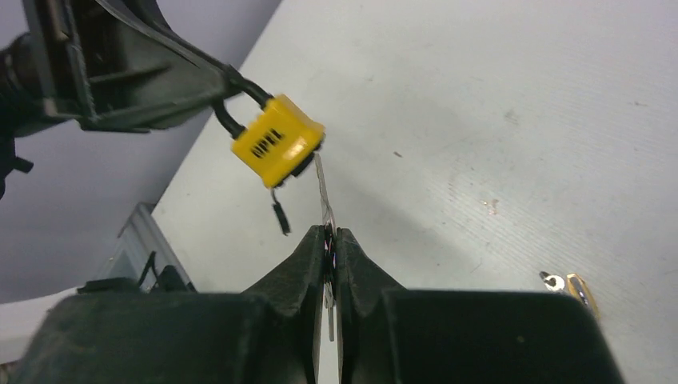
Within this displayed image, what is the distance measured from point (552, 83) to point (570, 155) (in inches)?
3.15

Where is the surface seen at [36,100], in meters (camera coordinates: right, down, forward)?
(-0.199, -0.060, 0.227)

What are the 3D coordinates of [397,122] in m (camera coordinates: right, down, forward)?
(0.077, -0.087, 0.437)

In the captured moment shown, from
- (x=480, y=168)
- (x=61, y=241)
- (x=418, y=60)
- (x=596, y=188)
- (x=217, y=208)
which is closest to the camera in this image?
(x=596, y=188)

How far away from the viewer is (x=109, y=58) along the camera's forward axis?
20.5 cm

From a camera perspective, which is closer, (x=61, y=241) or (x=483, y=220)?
(x=483, y=220)

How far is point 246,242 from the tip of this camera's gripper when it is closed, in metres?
0.400

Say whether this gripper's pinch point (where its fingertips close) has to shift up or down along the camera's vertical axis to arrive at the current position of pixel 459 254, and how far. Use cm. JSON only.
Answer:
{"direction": "down", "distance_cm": 4.7}

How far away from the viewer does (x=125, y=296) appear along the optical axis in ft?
0.112

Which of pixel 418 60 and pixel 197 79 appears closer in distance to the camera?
pixel 197 79

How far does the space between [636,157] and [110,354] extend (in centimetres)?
38.9

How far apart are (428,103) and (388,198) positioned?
125 millimetres

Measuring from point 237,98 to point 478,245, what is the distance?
487mm

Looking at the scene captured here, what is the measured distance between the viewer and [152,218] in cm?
68.2

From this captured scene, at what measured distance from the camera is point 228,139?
615 millimetres

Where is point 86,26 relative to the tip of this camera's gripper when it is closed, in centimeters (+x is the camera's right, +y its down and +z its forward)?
(-14.1, -11.3, 4.9)

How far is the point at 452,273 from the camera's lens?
35.4cm

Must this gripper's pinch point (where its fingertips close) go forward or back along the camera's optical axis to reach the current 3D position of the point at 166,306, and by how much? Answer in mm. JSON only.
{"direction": "back", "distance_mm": 116}

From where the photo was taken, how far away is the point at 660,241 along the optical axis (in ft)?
0.902

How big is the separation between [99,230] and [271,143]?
65.7cm

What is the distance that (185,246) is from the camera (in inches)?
23.65

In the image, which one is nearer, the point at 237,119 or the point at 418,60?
the point at 418,60

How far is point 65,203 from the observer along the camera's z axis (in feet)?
2.029

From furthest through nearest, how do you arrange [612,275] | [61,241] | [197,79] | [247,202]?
[61,241], [247,202], [612,275], [197,79]

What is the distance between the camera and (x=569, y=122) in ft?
1.091

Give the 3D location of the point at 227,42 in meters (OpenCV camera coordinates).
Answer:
(-0.207, -0.284, 0.656)

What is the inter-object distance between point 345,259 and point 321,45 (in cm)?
51.4
